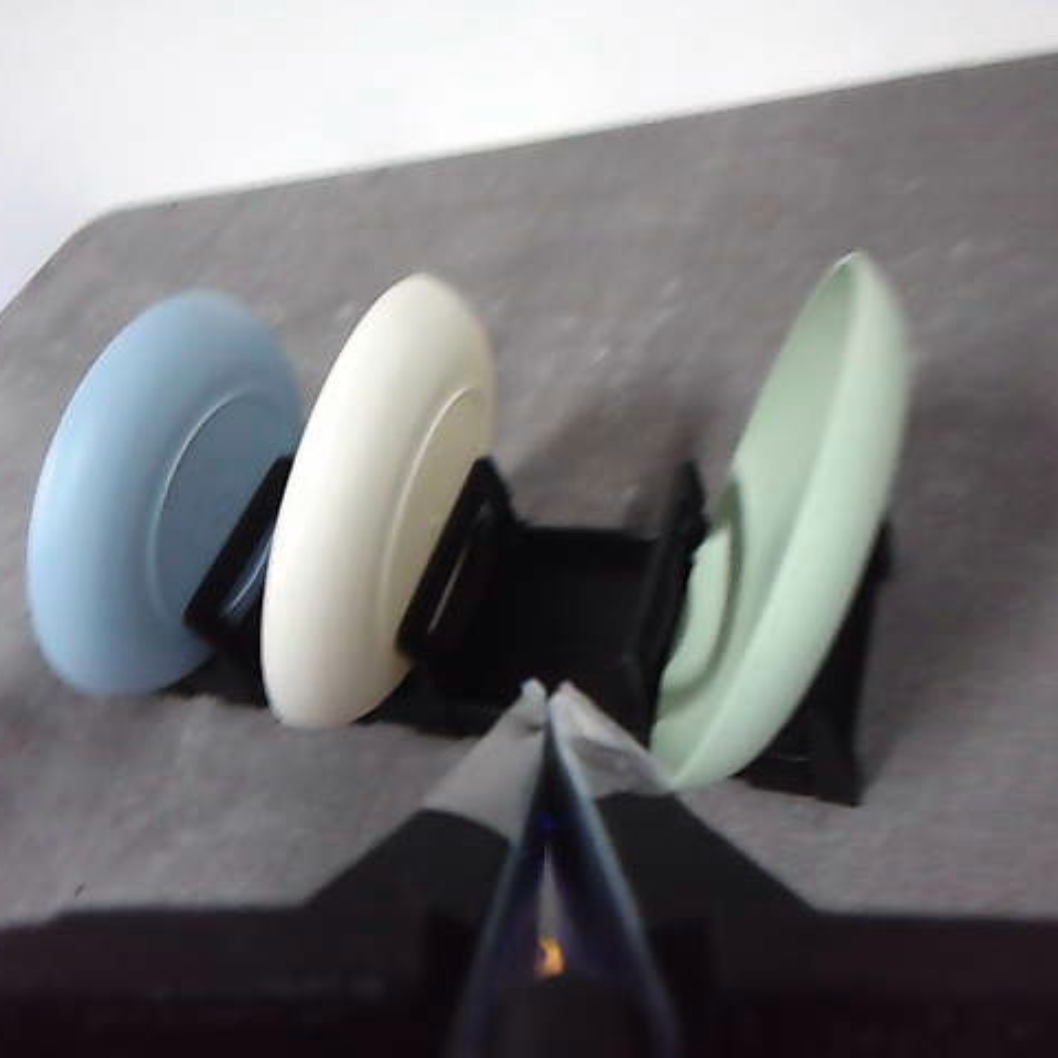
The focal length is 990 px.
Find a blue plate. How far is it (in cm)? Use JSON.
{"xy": [184, 413], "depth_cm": 42.7}
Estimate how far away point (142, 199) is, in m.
0.997
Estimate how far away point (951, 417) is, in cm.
47.6
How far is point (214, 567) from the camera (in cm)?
47.1
